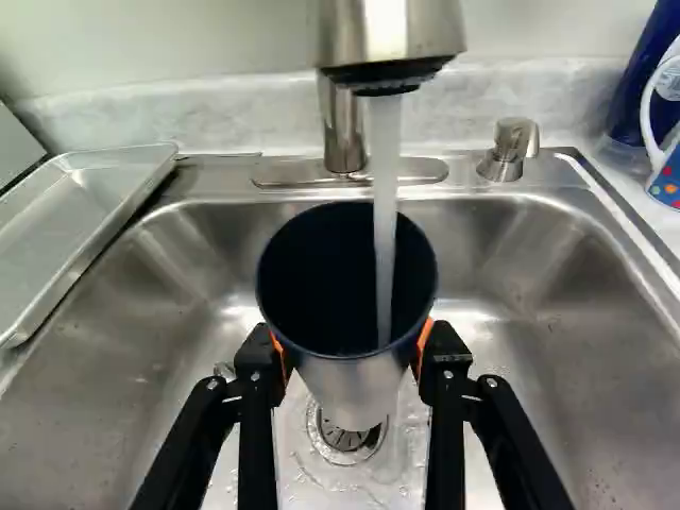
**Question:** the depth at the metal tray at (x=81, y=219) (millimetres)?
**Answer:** 325mm.

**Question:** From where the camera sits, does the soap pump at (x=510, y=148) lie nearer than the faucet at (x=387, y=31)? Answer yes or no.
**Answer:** No.

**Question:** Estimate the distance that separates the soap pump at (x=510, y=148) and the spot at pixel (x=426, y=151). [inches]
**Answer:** 4.4in.

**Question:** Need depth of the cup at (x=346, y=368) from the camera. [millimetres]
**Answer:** 93mm.

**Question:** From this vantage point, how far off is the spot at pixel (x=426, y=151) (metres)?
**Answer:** 0.369m.

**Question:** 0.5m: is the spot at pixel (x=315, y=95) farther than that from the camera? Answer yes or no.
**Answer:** No.

